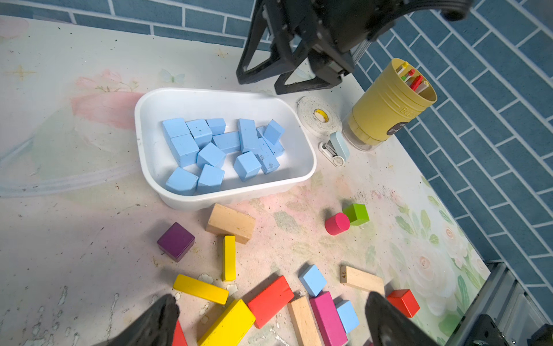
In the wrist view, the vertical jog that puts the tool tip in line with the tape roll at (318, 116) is 0.6 in up.
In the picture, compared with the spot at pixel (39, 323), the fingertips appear higher.
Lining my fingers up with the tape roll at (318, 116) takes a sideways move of 4.7 in to the right.
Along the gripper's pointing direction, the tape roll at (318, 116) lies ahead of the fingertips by 17.0 in.
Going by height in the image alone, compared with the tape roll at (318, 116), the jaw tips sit lower.
